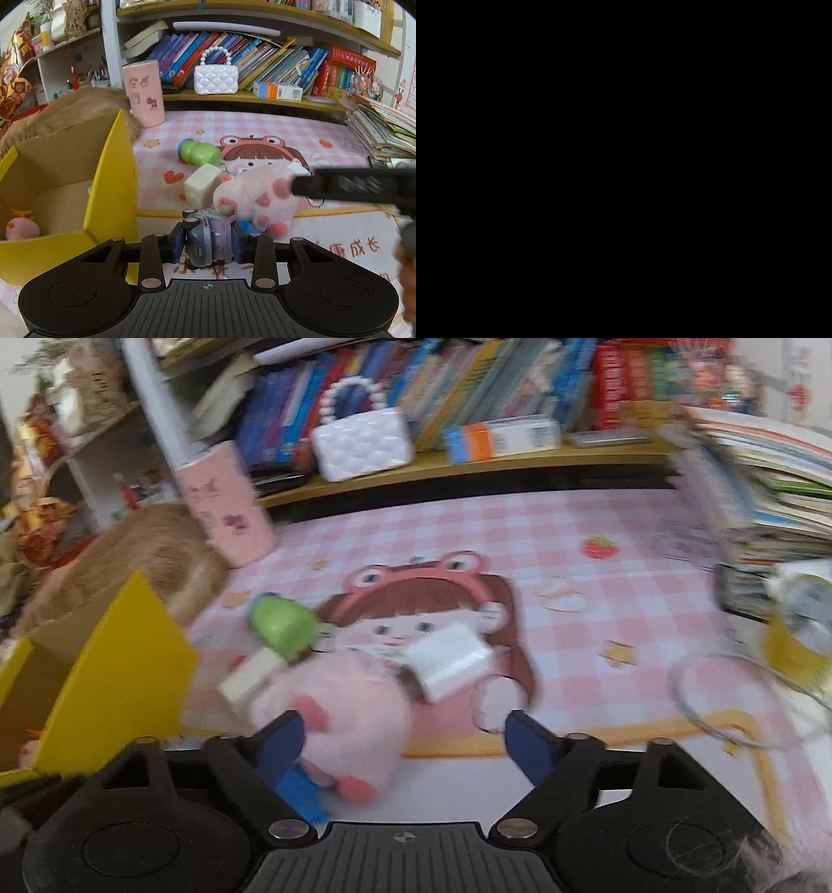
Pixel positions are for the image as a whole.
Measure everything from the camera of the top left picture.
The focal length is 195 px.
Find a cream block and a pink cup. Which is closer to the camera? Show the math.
Cream block: pixel (201, 183), depth: about 24.8 cm
Pink cup: pixel (146, 94), depth: about 40.1 cm
Comparison: 24.8 < 40.1
Closer: cream block
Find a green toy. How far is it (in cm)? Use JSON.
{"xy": [200, 154], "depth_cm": 30.4}
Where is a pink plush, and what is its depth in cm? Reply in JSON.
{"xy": [260, 197], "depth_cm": 20.7}
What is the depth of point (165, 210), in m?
0.27
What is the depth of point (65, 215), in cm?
25.0
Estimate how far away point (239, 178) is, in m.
0.23
